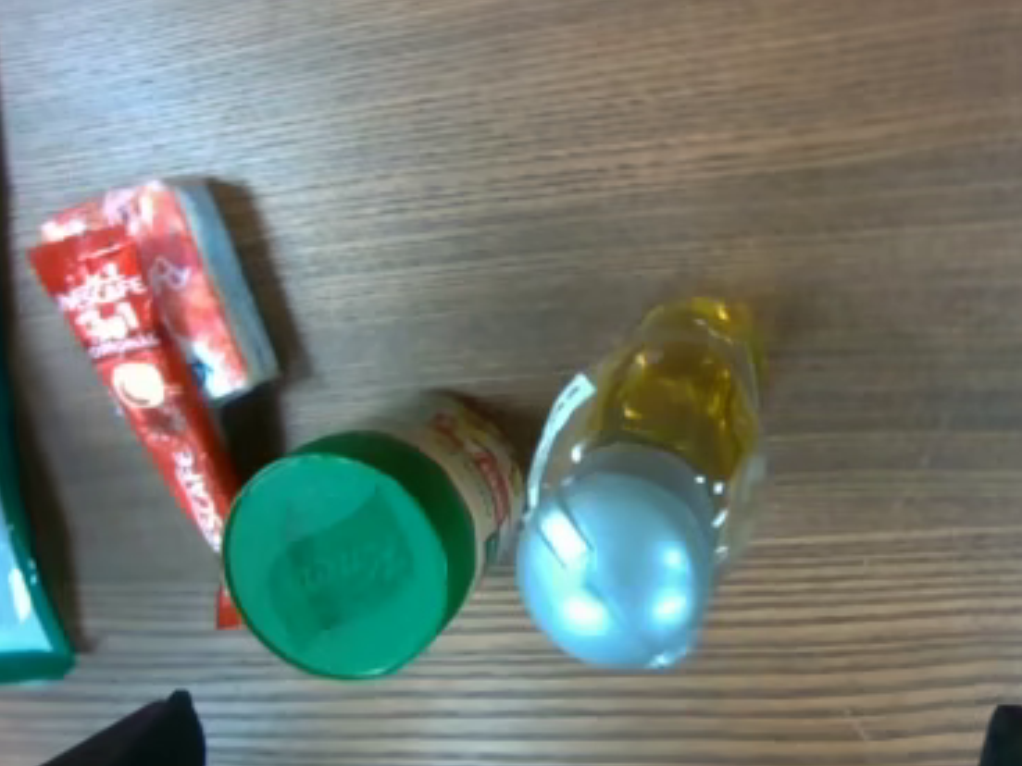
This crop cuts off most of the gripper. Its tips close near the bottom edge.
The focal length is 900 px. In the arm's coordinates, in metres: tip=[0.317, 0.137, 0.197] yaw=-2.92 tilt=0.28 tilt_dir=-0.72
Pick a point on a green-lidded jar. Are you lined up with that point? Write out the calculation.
Green-lidded jar: at (370, 525)
Where the gripper would land: (634, 592)
Error right in the image: about -0.080 m
Error up in the image: about -0.023 m (measured parallel to the ground, though from here the point appears above the landing spot)
Image right, in the arm's axes = (cos(yaw), sin(yaw)) = (cos(-2.92), sin(-2.92)) = (-0.976, -0.220)
Image up, in the arm's axes = (-sin(yaw), cos(yaw)) = (0.220, -0.976)
Move = error right * image right + error up * image up = -0.080 * (-0.976, -0.220) + (-0.023) * (0.220, -0.976) = (0.073, 0.040) m
New position = tip + move = (0.317, 0.137) + (0.073, 0.040) = (0.390, 0.177) m
Length of the move = sqrt(0.073^2 + 0.040^2) = 0.083 m
Lined up (within 0.02 m)? 0.083 >= 0.02, so no
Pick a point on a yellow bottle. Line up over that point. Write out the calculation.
Yellow bottle: at (648, 462)
Where the gripper would land: (634, 592)
Error right in the image: about 0.000 m
Error up in the image: about 0.016 m
Image right, in the arm's axes = (cos(yaw), sin(yaw)) = (cos(-2.92), sin(-2.92)) = (-0.976, -0.220)
Image up, in the arm's axes = (-sin(yaw), cos(yaw)) = (0.220, -0.976)
Move = error right * image right + error up * image up = 0.000 * (-0.976, -0.220) + 0.016 * (0.220, -0.976) = (0.004, -0.016) m
New position = tip + move = (0.317, 0.137) + (0.004, -0.016) = (0.321, 0.121) m
Length of the move = sqrt(0.004^2 + (-0.016)^2) = 0.016 m
Already lined up (within 0.02 m)? 0.016 < 0.02, so yes
